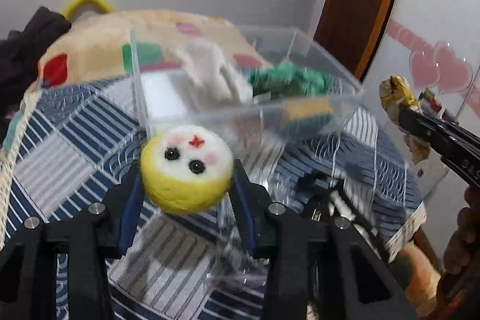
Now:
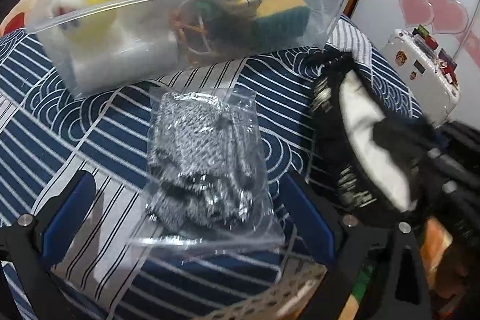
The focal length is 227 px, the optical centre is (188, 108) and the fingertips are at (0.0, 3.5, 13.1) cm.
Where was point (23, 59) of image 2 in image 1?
[94, 120]
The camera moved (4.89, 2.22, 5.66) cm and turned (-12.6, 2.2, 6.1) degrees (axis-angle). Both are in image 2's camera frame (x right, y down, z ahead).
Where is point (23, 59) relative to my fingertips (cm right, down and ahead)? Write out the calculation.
Match in image 1: (94, 120)
Lens distortion: too large to triangulate
Depth: about 17.7 cm
Right of the camera: about -16.3 cm
Down from the camera: about -4.9 cm
From the fingertips = (right, down, depth) - fingertips = (-16.3, -4.9, 17.7) - (0.0, 3.5, 13.1) = (-16.3, -8.4, 4.6) cm
If I closed now, would that point be between the fingertips? no
